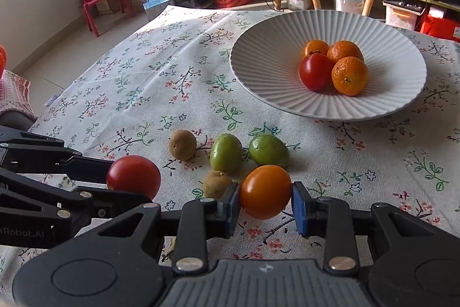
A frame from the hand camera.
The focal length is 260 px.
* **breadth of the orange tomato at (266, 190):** 3.2 cm
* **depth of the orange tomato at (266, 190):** 13.7 cm
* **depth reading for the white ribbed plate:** 27.8 cm
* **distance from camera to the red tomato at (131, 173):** 14.9 cm
